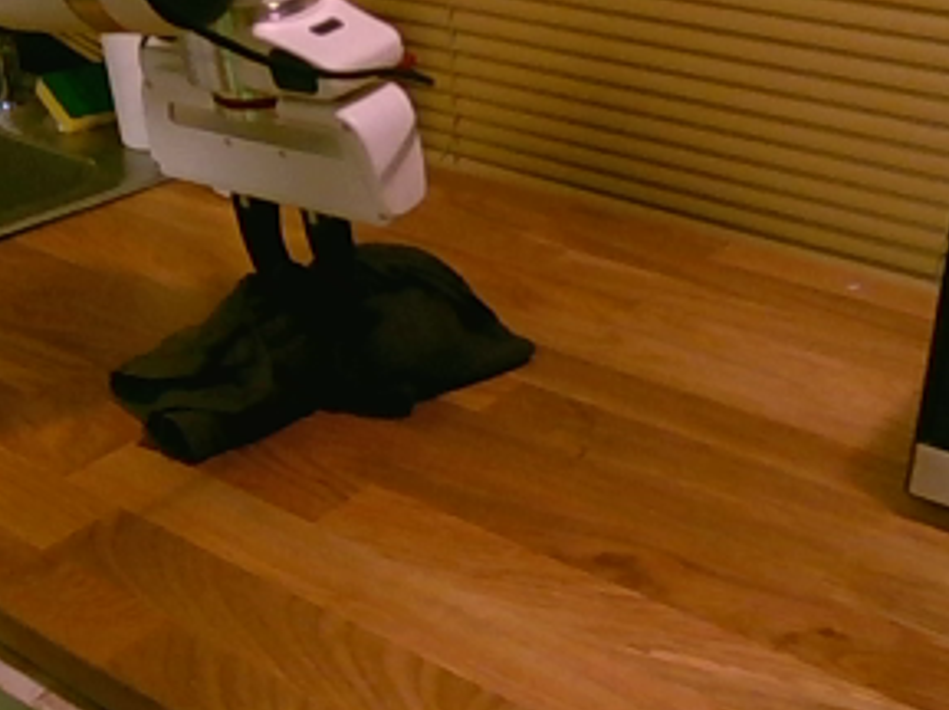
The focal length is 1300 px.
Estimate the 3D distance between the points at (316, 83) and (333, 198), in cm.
7.7
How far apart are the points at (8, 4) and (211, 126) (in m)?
0.166
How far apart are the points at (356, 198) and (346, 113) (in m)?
0.055
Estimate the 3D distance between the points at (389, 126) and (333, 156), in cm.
4.1
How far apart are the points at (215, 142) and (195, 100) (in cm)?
2.7
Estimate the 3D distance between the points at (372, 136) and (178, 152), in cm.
17.1
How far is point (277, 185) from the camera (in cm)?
76.4
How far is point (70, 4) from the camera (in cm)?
61.2
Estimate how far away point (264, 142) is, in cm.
75.3
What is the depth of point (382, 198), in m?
0.715
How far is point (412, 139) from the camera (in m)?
0.718
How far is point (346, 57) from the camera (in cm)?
68.3
